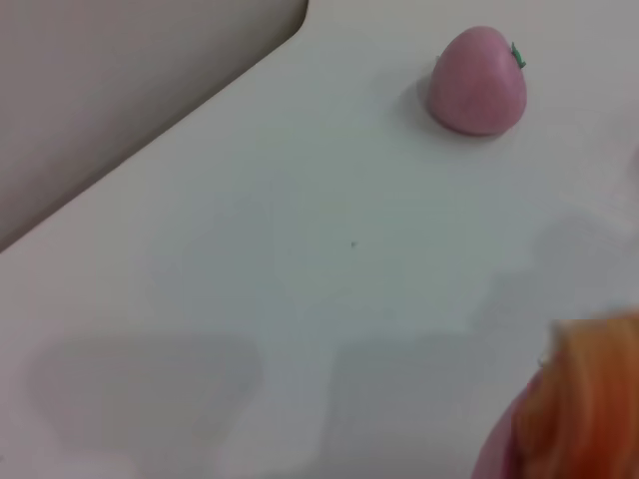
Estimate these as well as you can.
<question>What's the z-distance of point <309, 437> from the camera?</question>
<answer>28.8 cm</answer>
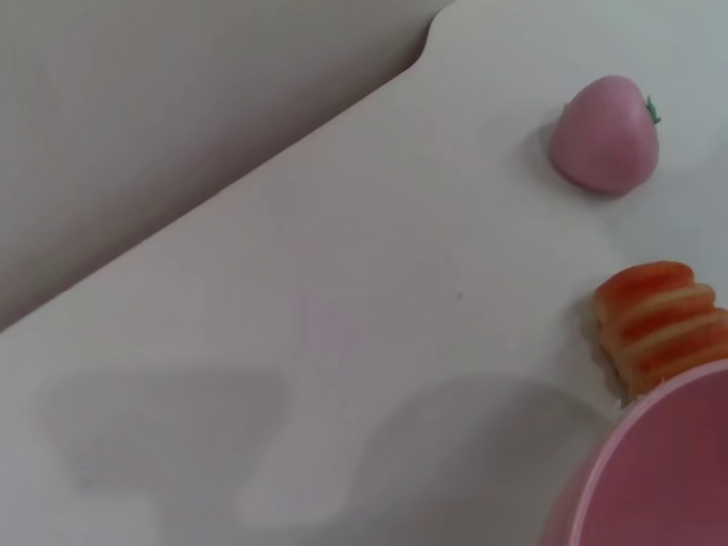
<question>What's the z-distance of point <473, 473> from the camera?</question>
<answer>32.0 cm</answer>
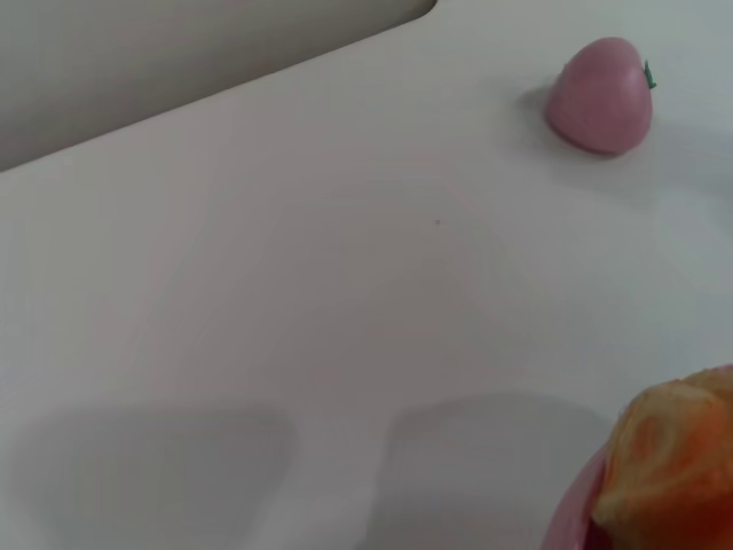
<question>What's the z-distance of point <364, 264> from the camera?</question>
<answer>34.8 cm</answer>
